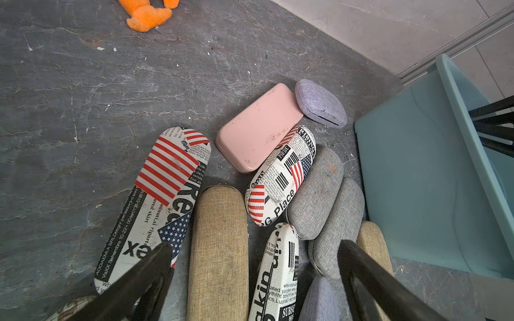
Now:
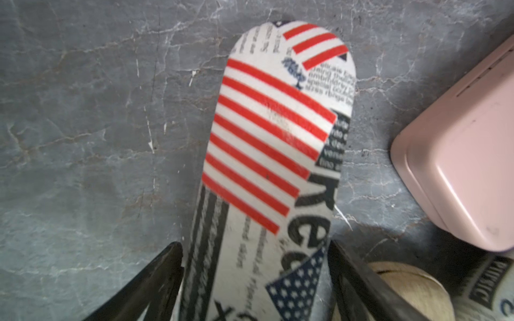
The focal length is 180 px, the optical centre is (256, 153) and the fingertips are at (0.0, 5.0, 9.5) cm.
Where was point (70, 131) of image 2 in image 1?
[11, 130]
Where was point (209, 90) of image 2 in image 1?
[117, 113]
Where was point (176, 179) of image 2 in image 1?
[92, 157]
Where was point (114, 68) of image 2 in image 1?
[55, 99]
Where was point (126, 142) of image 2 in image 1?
[57, 137]
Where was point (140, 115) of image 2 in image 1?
[70, 123]
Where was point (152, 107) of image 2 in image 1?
[79, 119]
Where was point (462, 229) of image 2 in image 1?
[240, 166]
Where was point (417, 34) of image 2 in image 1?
[221, 99]
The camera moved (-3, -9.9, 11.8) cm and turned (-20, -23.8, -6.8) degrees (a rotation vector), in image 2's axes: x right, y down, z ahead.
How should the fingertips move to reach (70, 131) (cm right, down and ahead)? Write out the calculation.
In image 1: (11, 130)
Lens distortion: small
Corrected for the turn = (11, 130) rotated by (20, 23.8, 6.8) degrees = (145, 61)
Disparity in x = 145 - 70 = 75 px
Pixels from centre = 145 - 256 = -111 px
Depth = (focal length * move right - pixels from centre * move ahead) / disparity = (180 * (-3) - (-111) * 11.8) / 75 = (-540 - (-1309.8)) / 75 = 769.8 / 75 = 10.3 cm
Right of the camera = (x - centre x) * depth / focal length = (70 - 256) * 10.3 / 180 = -10.6 cm
Down from the camera = (y - centre y) * depth / focal length = (131 - 153) * 10.3 / 180 = -1.3 cm
From the fingertips = (right, down, depth) - fingertips = (-10.6, -1.3, 10.3) - (0.0, 5.0, 9.5) = (-10.6, -6.3, 0.8) cm
Between the fingers? no
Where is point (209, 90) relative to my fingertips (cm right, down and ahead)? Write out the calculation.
In image 1: (117, 113)
Lens distortion: small
Corrected for the turn = (117, 113) rotated by (20, 23.8, 6.8) degrees = (209, 42)
Disparity in y = 42 - 90 = -48 px
Pixels from centre = 42 - 153 = -111 px
Depth = (focal length * move down - pixels from centre * move ahead) / disparity = (180 * (-9.9) - (-111) * 11.8) / (-48) = (-1782 - (-1309.8)) / (-48) = -472.2 / (-48) = 9.8 cm
Right of the camera: about -2.6 cm
Down from the camera: about -3.2 cm
From the fingertips = (right, down, depth) - fingertips = (-2.6, -3.2, 9.8) - (0.0, 5.0, 9.5) = (-2.6, -8.2, 0.3) cm
Between the fingers? no
